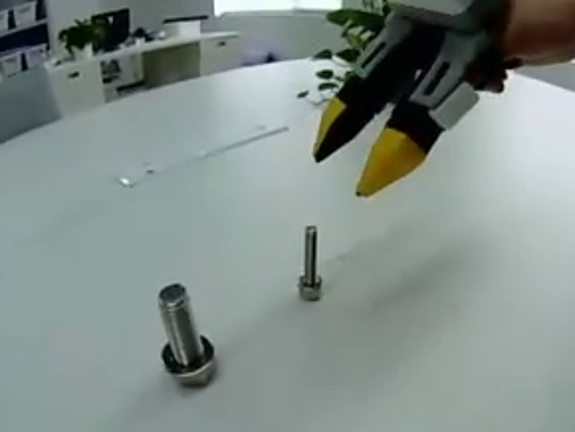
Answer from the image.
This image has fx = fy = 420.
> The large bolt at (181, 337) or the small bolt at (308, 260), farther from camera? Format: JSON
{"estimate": "small bolt"}
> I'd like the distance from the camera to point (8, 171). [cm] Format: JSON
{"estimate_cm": 65.3}
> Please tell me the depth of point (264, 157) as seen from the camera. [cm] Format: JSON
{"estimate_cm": 59.0}
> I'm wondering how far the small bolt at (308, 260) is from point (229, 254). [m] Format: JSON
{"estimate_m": 0.095}
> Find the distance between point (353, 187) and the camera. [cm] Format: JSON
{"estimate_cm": 50.0}
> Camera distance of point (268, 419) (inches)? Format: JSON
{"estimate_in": 8.8}
